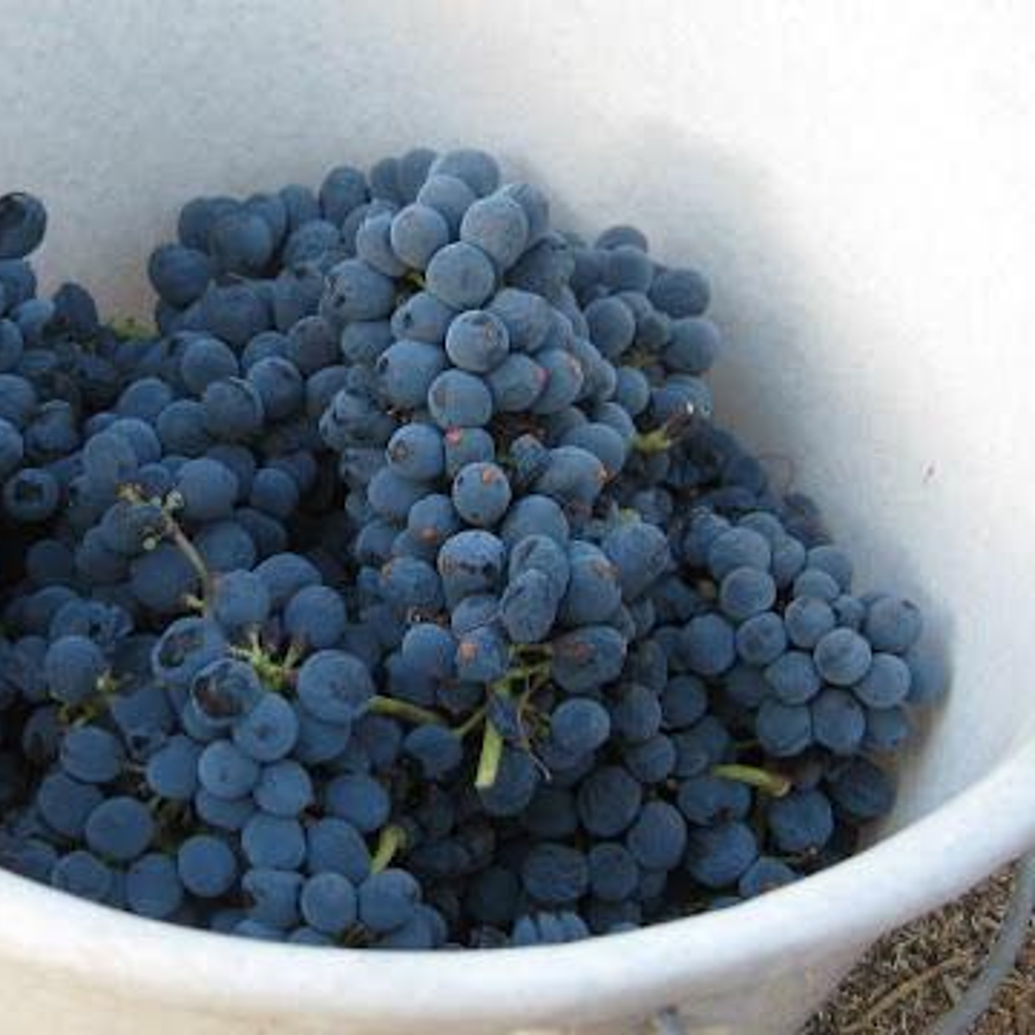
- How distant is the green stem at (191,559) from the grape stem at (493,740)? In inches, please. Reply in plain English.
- The grape stem at (493,740) and the green stem at (191,559) are 2.7 inches apart.
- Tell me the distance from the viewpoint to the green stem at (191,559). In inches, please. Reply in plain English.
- Judging by eye, the green stem at (191,559) is 17.2 inches from the camera.
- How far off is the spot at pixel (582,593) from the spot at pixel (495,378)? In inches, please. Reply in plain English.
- The real-world distance between the spot at pixel (495,378) and the spot at pixel (582,593) is approximately 1.8 inches.
